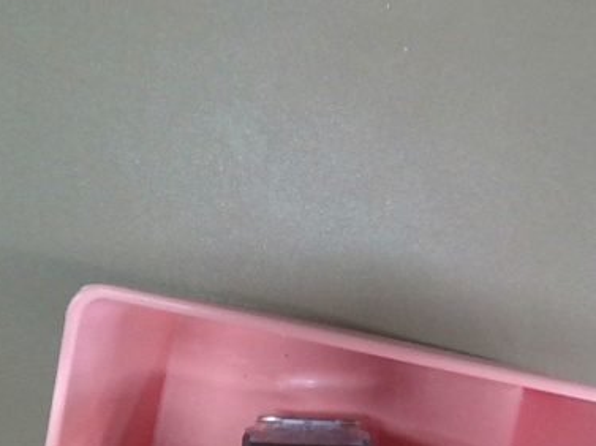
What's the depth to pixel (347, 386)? 214 millimeters
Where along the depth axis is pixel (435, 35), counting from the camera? 219 millimeters
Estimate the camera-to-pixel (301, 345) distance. 216 millimeters
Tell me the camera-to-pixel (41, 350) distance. 225 millimeters
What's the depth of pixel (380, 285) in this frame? 216 millimeters
